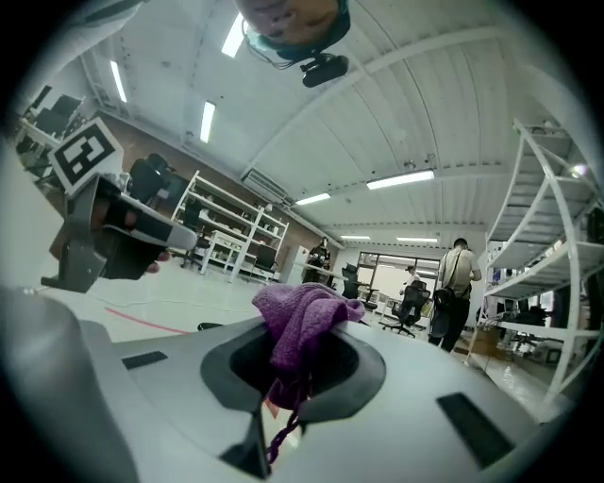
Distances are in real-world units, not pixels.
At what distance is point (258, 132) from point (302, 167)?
120.9 centimetres

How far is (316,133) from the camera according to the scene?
2.075 m

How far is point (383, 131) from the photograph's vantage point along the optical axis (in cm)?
162.0

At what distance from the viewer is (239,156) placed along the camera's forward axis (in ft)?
10.264

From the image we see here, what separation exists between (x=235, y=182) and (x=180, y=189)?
1.585m

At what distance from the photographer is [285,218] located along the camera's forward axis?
5088mm

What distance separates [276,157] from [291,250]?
3152 mm

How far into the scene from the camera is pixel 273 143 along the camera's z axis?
2.331 m

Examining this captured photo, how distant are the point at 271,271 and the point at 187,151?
3982mm

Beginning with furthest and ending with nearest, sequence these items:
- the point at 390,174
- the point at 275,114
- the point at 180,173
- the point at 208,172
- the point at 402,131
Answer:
the point at 208,172 > the point at 180,173 > the point at 390,174 > the point at 275,114 > the point at 402,131

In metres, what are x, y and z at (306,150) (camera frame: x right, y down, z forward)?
(0.102, -1.823, 2.523)

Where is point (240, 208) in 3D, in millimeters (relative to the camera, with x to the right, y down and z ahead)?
(-1810, -1008, 3995)

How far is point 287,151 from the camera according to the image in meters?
2.687

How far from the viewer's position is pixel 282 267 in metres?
5.100

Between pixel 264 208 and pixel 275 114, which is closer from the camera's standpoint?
pixel 275 114

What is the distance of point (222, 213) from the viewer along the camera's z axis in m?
3.562

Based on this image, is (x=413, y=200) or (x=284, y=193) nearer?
(x=413, y=200)
